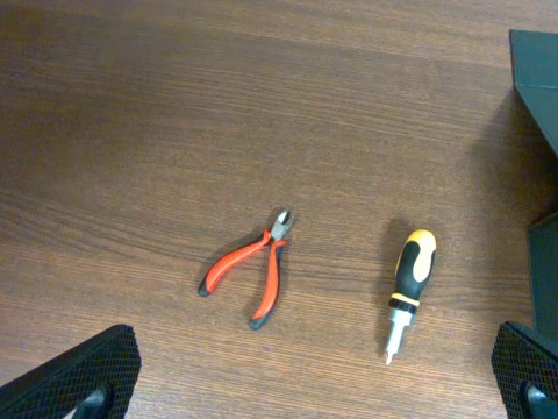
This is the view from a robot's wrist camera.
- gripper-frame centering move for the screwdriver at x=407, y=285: right by 77 mm / down by 129 mm
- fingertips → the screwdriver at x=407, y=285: 243 mm
